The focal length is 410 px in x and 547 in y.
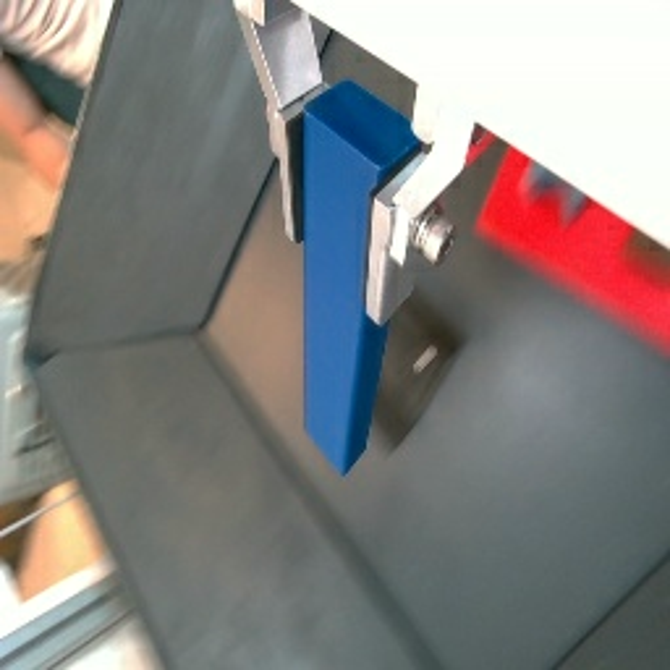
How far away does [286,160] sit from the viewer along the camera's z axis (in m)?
0.14

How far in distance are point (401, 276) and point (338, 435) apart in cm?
9.3

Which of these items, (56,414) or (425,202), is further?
(56,414)

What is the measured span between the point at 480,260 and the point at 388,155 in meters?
0.31

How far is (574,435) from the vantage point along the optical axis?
1.193 ft

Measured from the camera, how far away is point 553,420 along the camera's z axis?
0.37m

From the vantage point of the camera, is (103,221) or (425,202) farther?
(103,221)

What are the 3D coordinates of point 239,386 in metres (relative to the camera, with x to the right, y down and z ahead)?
(-0.120, 0.052, 0.558)

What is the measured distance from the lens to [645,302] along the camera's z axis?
0.973 ft

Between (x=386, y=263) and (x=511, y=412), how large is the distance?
32.0 centimetres

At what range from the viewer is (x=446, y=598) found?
425 mm

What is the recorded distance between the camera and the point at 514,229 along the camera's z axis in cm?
33.9

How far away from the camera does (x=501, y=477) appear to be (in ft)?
1.30

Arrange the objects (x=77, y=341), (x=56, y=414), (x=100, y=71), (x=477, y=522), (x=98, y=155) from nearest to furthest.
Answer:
(x=477, y=522)
(x=100, y=71)
(x=98, y=155)
(x=56, y=414)
(x=77, y=341)

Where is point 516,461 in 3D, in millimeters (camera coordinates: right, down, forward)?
(181, 91, 388)

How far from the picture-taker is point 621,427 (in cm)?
34.6

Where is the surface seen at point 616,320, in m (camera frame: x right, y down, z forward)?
(0.247, -0.009, 0.346)

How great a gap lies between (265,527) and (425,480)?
19.1cm

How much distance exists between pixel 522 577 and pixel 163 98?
0.54 metres

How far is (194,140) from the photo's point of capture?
19.38 inches

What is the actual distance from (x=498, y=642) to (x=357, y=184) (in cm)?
41.4

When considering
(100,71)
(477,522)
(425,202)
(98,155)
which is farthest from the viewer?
(98,155)
